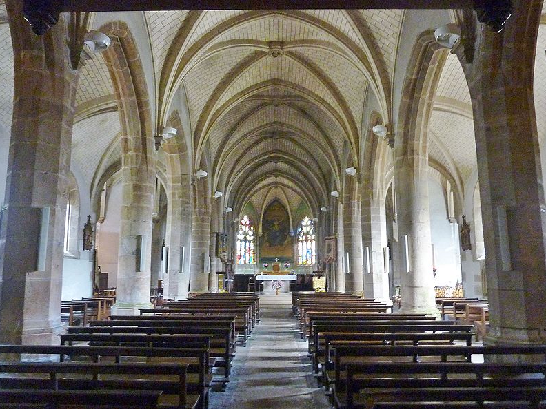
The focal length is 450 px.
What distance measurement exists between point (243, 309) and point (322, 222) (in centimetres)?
2315

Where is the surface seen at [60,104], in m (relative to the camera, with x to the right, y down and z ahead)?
(-3.16, -1.49, 6.67)

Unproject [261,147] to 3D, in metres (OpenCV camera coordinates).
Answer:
(-0.70, -3.53, 27.83)

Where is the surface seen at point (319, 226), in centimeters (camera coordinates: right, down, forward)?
(353, 170, 3403)

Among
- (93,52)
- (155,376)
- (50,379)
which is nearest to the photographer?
(50,379)

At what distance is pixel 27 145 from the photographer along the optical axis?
20.9 feet

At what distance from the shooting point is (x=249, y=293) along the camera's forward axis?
676 inches

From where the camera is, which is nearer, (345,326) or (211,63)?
(345,326)

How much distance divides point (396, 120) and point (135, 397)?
1040 centimetres

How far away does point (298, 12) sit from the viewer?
12.9m

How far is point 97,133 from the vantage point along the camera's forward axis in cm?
1754

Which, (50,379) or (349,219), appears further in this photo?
(349,219)

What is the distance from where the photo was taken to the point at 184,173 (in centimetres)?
1655

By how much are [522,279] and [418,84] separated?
244 inches

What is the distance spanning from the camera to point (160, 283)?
23040 mm

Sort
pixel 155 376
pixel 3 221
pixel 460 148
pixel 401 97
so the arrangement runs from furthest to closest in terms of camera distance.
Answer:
pixel 460 148 > pixel 401 97 > pixel 3 221 > pixel 155 376

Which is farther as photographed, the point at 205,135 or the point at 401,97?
the point at 205,135

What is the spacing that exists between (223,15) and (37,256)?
29.9 feet

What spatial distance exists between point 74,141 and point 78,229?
394 cm

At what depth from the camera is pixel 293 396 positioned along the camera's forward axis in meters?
5.81

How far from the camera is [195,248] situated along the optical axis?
20099 millimetres

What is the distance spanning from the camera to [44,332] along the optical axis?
6.13 meters

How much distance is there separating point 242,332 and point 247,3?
7826 mm
